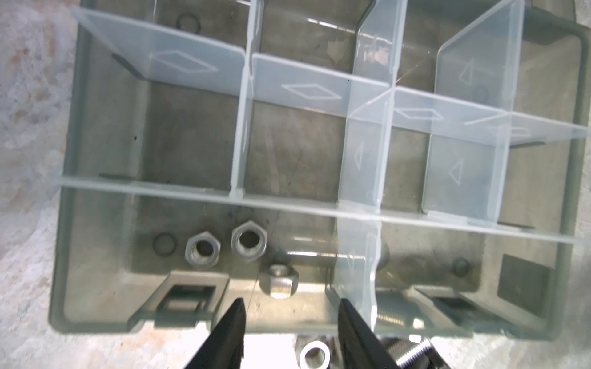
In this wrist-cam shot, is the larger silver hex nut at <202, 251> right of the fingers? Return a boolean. False
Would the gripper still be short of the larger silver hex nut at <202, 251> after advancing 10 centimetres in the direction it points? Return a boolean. False
